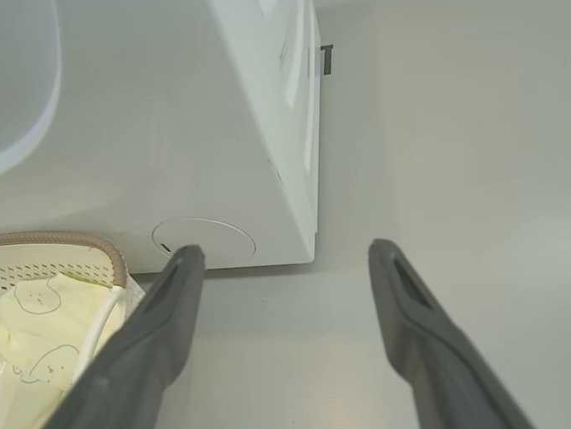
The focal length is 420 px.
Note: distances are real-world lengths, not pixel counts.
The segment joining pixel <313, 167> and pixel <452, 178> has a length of 0.18m.
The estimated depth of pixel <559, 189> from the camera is 0.50m.
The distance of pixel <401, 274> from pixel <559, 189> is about 0.50m.
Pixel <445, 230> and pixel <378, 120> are 0.22m apart.
